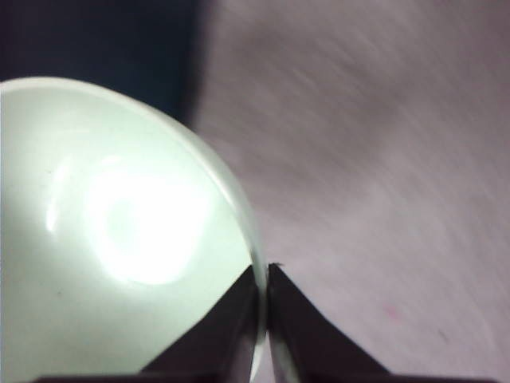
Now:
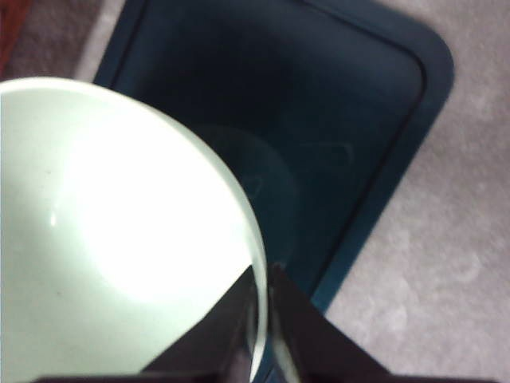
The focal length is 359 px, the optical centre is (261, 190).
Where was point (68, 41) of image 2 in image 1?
out of view
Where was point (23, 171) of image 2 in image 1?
moved
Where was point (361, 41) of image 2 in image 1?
out of view
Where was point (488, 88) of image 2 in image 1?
out of view
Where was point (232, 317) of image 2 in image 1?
on the gripper
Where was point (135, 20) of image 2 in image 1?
out of view
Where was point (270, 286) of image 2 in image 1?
on the gripper
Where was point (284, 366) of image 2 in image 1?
on the gripper
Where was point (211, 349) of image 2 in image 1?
on the gripper
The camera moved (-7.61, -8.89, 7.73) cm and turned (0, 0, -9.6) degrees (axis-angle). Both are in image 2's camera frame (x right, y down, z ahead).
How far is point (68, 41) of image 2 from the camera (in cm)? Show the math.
Same point in image 1: out of view, so can't triangulate
Estimated depth ≈ 19.4 cm
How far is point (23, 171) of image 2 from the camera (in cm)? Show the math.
Same point in image 1: it moved, so can't triangulate
Estimated depth ≈ 14.3 cm
